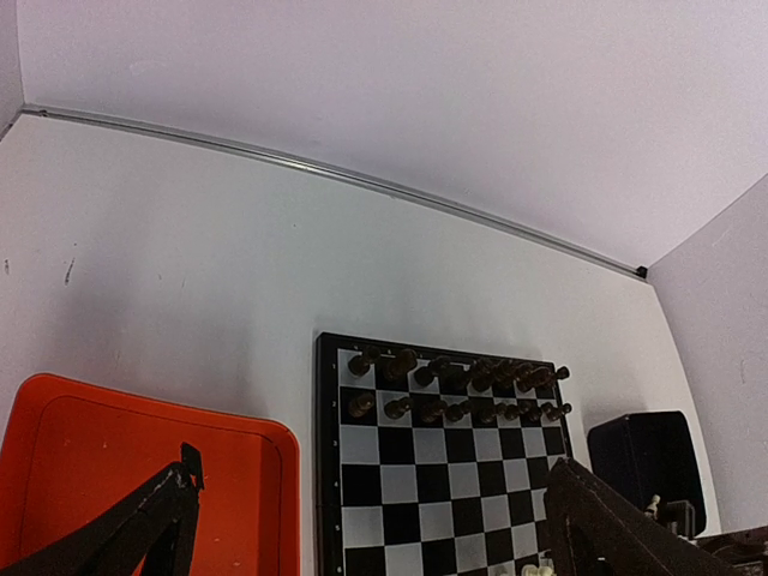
jaw tips to the board seen at column 438, row 498 forward along the tool axis ... 133mm
finger alignment to the board seen at column 438, row 498 ... right by 54mm, down by 200mm
